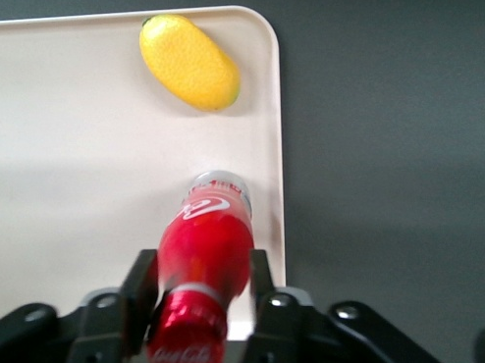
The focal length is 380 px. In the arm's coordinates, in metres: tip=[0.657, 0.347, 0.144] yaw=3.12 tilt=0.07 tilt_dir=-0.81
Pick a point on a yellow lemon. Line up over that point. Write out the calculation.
Yellow lemon: at (188, 63)
Where the gripper would land: (198, 269)
Gap right in the image ≈ -0.017 m
Gap up in the image ≈ 0.098 m
Image right, in the arm's axes = (cos(yaw), sin(yaw)) = (cos(3.12), sin(3.12)) = (-1.000, 0.022)
Image up, in the arm's axes = (-sin(yaw), cos(yaw)) = (-0.022, -1.000)
Move = gap right * image right + gap up * image up = -0.017 * (-1.000, 0.022) + 0.098 * (-0.022, -1.000) = (0.015, -0.098) m
Target = tip + move = (0.657, 0.347) + (0.015, -0.098) = (0.672, 0.249) m
Distance to move = sqrt(0.015^2 + (-0.098)^2) = 0.099 m
Already lined up (within 0.02 m)? 0.099 >= 0.02, so no
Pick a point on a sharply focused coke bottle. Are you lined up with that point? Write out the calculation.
Sharply focused coke bottle: at (205, 246)
Where the gripper would land: (198, 269)
Gap right in the image ≈ 0.003 m
Gap up in the image ≈ 0.008 m
Image right, in the arm's axes = (cos(yaw), sin(yaw)) = (cos(3.12), sin(3.12)) = (-1.000, 0.022)
Image up, in the arm's axes = (-sin(yaw), cos(yaw)) = (-0.022, -1.000)
Move = gap right * image right + gap up * image up = 0.003 * (-1.000, 0.022) + 0.008 * (-0.022, -1.000) = (-0.003, -0.008) m
Target = tip + move = (0.657, 0.347) + (-0.003, -0.008) = (0.654, 0.339) m
Distance to move = sqrt((-0.003)^2 + (-0.008)^2) = 0.009 m
Lined up (within 0.02 m)? 0.009 < 0.02, so yes
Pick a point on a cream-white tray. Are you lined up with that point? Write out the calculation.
Cream-white tray: at (53, 158)
Where the gripper would land: (198, 269)
Gap right in the image ≈ -0.141 m
Gap up in the image ≈ 0.029 m
Image right, in the arm's axes = (cos(yaw), sin(yaw)) = (cos(3.12), sin(3.12)) = (-1.000, 0.022)
Image up, in the arm's axes = (-sin(yaw), cos(yaw)) = (-0.022, -1.000)
Move = gap right * image right + gap up * image up = -0.141 * (-1.000, 0.022) + 0.029 * (-0.022, -1.000) = (0.140, -0.032) m
Target = tip + move = (0.657, 0.347) + (0.140, -0.032) = (0.797, 0.315) m
Distance to move = sqrt(0.140^2 + (-0.032)^2) = 0.144 m
Lined up (within 0.02 m)? 0.144 >= 0.02, so no
